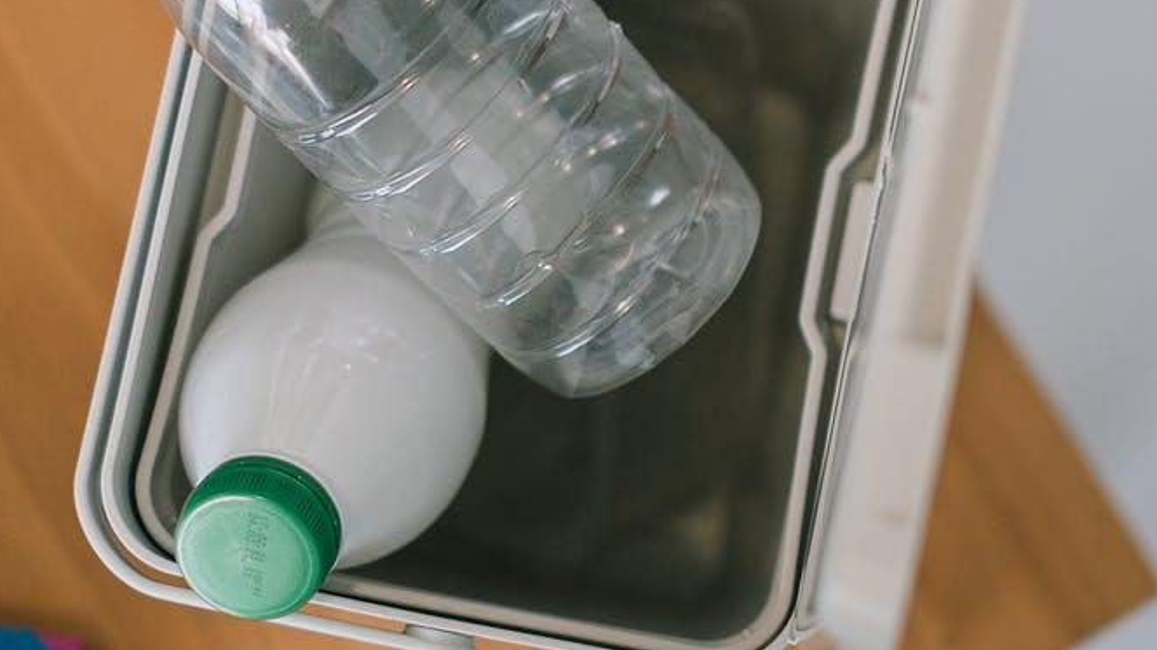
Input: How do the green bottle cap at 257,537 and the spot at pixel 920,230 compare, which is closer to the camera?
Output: spot at pixel 920,230
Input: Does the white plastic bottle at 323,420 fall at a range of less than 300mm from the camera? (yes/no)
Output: No.
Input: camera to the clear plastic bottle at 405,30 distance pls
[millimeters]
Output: 533
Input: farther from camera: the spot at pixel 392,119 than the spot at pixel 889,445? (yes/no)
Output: Yes.
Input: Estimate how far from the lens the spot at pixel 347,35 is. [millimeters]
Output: 519
